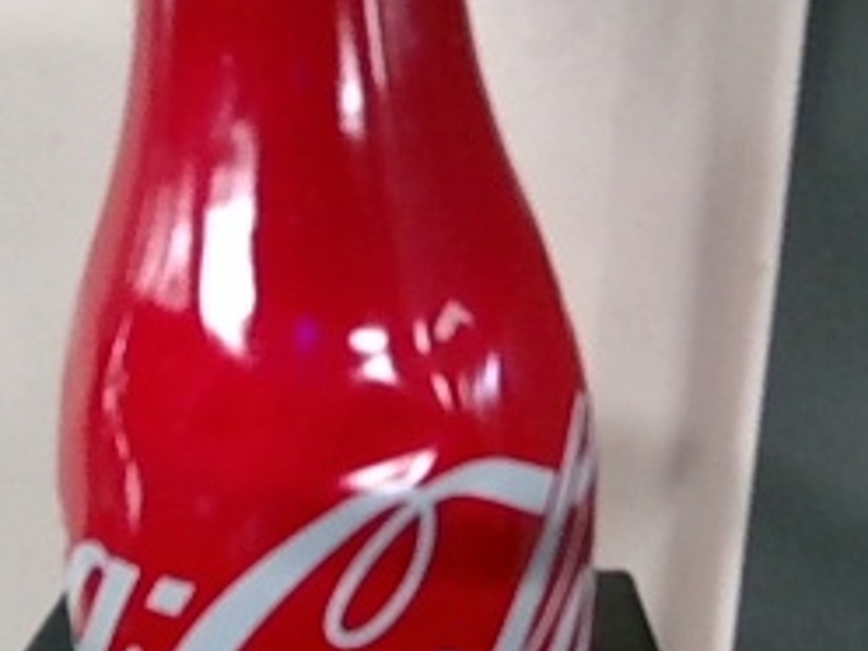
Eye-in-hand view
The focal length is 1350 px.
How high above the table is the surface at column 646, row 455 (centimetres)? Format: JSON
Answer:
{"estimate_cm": 0.0}
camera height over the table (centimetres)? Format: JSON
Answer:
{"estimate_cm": 21.2}
